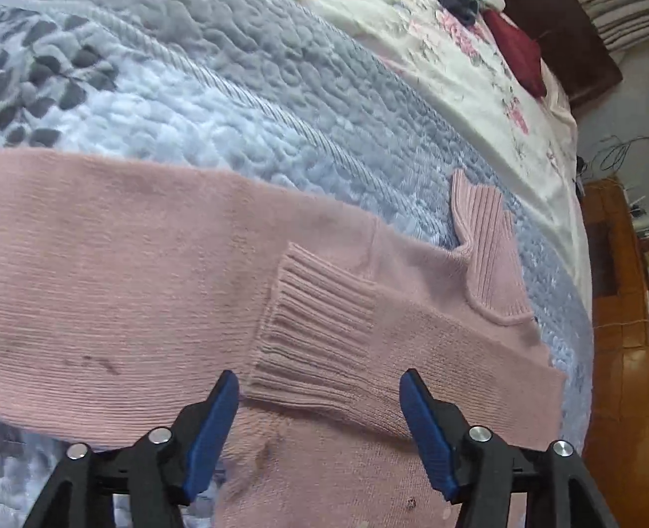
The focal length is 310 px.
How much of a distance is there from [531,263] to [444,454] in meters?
0.443

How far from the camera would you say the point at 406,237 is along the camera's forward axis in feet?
0.851

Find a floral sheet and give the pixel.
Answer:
(477, 69)

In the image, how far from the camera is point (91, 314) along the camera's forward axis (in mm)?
115

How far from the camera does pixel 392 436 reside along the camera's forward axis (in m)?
0.196

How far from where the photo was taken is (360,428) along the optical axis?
18.5 centimetres

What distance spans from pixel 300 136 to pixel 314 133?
0.58 inches

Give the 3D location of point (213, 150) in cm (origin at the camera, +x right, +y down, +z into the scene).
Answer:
(-7.0, -7.4, 17.9)

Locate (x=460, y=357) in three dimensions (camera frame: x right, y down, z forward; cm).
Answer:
(13.1, 8.6, 26.2)

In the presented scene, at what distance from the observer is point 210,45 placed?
7.49 inches

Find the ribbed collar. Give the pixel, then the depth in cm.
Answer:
(484,234), 33.2 cm

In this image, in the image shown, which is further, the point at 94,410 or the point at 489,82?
the point at 489,82

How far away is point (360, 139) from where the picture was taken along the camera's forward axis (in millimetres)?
265

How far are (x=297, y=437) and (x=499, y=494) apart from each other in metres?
0.137

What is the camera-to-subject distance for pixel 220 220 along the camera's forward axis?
16.9cm

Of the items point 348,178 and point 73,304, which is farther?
point 348,178

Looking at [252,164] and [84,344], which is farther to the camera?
[252,164]

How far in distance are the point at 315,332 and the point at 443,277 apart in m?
0.150

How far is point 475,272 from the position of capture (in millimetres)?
308
